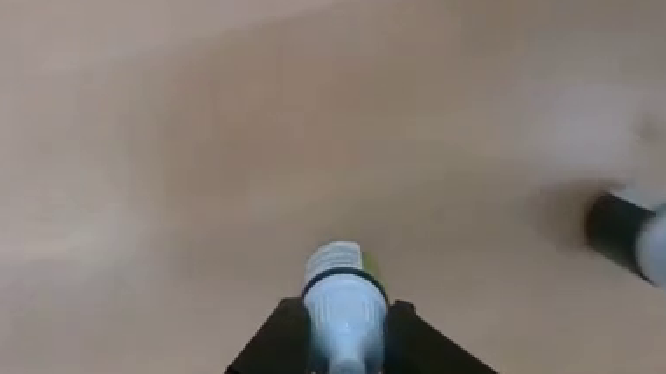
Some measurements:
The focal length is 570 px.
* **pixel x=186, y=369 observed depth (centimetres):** 15
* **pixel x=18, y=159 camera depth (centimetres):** 14
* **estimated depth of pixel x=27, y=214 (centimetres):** 14
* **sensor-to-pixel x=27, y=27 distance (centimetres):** 14
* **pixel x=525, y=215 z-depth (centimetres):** 15
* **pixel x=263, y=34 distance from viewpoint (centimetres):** 14
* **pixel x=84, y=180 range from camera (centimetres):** 14
